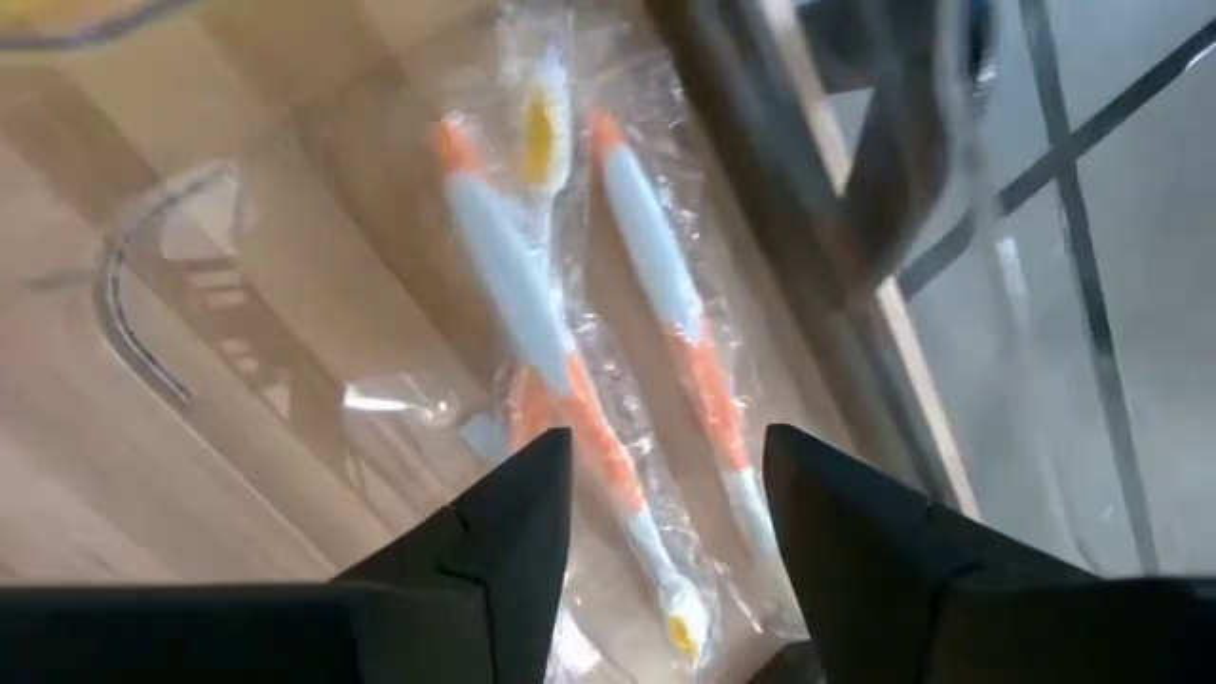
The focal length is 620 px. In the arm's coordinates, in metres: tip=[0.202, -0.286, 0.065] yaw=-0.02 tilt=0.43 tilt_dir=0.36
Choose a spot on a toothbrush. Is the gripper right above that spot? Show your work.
Toothbrush: at (513, 278)
Spot straight below the gripper: (572, 368)
Offset right in the image ~ -0.015 m
Offset up in the image ~ 0.025 m
Image right, in the arm's axes = (cos(yaw), sin(yaw)) = (cos(-0.02), sin(-0.02)) = (1.000, -0.020)
Image up, in the arm's axes = (-sin(yaw), cos(yaw)) = (0.020, 1.000)
Move = offset right * image right + offset up * image up = -0.015 * (1.000, -0.020) + 0.025 * (0.020, 1.000) = (-0.014, 0.025) m
Target = tip + move = (0.202, -0.286) + (-0.014, 0.025) = (0.188, -0.261) m
Distance to move = sqrt((-0.014)**2 + 0.025**2) = 0.029 m
Lined up (within 0.02 m)? 0.029 >= 0.02, so no
